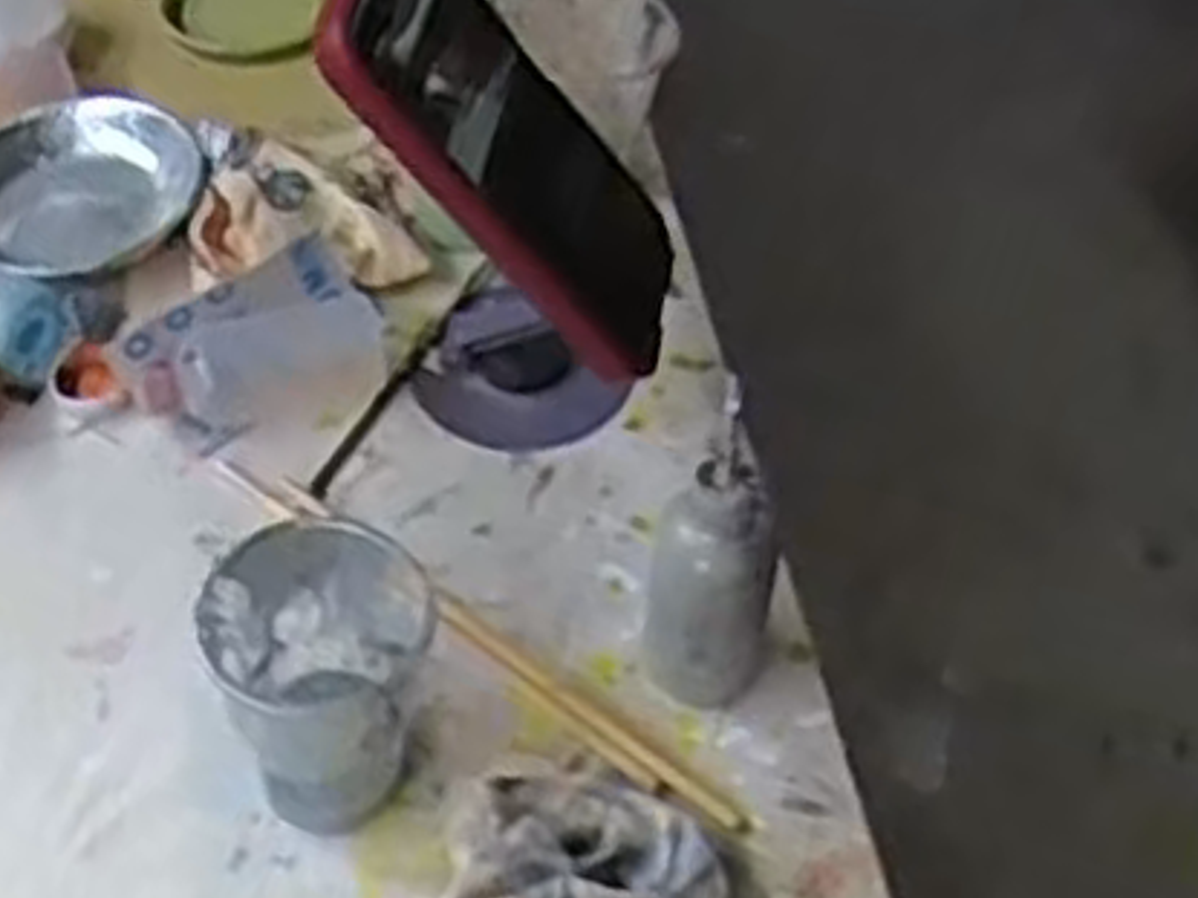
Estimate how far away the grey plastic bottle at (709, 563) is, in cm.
52.5
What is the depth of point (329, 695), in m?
0.496
